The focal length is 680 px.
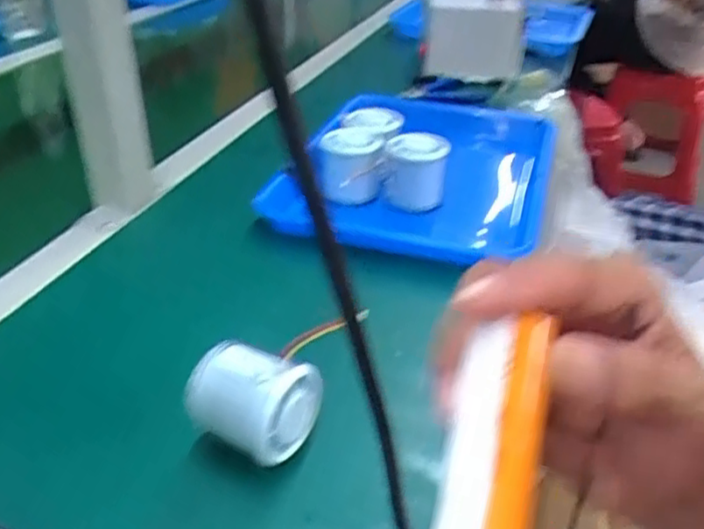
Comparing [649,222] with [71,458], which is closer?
[71,458]

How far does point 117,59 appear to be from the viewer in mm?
560

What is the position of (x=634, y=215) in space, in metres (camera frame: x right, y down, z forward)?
(0.416, -0.073, 1.008)

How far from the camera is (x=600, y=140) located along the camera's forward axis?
1.656m

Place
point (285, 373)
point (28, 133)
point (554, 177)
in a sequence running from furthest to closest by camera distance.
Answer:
point (28, 133)
point (554, 177)
point (285, 373)

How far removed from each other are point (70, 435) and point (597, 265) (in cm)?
57.9

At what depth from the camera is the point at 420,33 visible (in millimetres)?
1138

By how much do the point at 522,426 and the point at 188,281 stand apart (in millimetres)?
545

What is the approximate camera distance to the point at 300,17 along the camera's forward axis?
6.849ft

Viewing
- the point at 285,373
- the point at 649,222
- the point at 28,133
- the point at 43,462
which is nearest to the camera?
the point at 285,373

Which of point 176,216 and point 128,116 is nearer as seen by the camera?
point 128,116

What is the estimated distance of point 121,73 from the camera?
1.860 feet

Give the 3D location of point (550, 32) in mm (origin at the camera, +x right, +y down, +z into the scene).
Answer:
(328, -383, 1131)

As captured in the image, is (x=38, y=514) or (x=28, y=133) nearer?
(x=38, y=514)

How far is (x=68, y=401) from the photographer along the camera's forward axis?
2.156ft

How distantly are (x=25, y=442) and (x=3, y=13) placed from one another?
0.803 meters

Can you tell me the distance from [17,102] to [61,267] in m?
0.798

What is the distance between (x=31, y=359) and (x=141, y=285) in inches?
4.75

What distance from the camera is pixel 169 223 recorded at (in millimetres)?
664

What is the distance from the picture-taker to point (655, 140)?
6.563 ft

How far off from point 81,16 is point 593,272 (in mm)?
484

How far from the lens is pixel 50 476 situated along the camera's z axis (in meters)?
0.652

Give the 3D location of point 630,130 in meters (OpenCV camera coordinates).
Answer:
(0.724, -0.350, 1.781)
